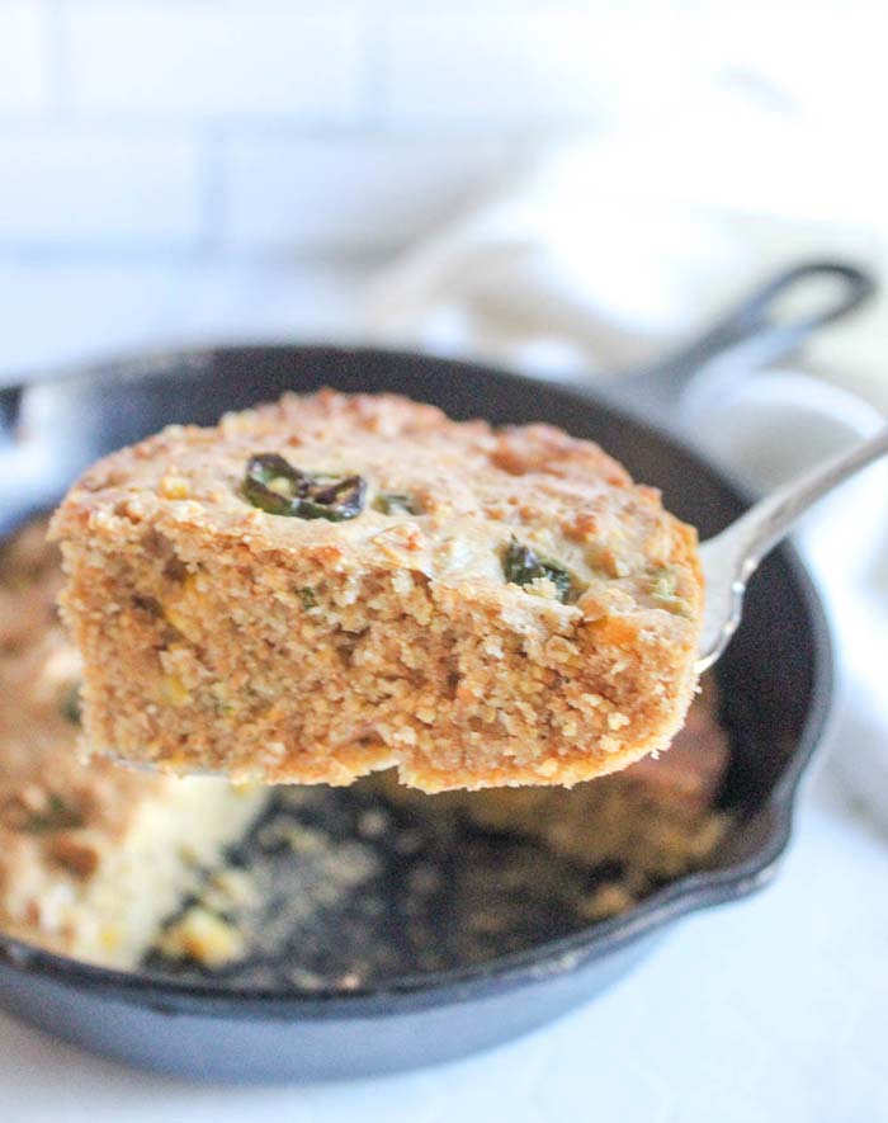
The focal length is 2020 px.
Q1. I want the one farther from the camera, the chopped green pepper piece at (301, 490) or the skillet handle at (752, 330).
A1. The skillet handle

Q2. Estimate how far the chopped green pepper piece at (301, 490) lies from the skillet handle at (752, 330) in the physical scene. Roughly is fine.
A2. 10 in

